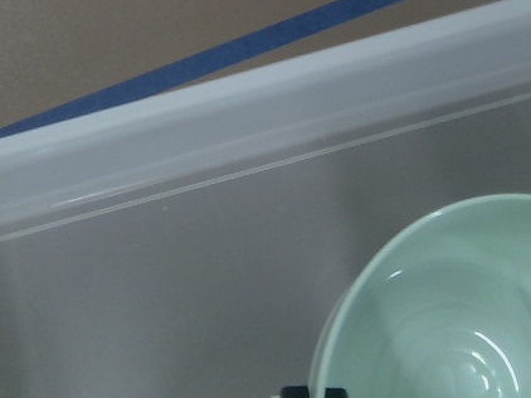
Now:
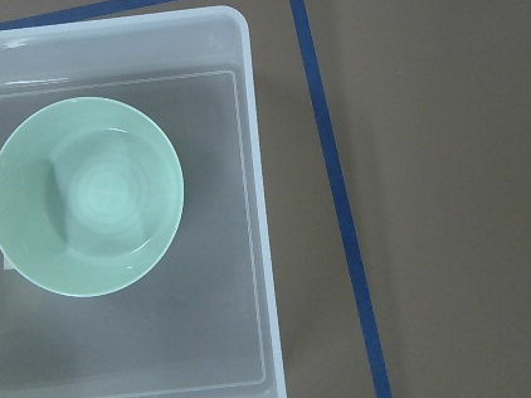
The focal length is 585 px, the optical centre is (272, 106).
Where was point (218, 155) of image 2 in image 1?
out of view
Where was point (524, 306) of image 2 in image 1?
out of view
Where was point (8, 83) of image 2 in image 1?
[238, 153]
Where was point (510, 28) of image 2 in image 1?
out of view
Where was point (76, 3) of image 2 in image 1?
out of view
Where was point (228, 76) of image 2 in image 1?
out of view
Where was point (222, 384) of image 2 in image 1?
out of view
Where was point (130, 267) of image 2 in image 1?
out of view
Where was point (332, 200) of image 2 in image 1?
out of view
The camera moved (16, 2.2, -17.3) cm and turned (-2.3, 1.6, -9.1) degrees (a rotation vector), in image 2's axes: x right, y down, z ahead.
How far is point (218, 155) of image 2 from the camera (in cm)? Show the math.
In image 1: out of view, so can't triangulate
Estimated depth: about 39.8 cm
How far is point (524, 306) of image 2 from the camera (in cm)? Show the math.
In image 1: out of view, so can't triangulate
Estimated depth: about 38.3 cm
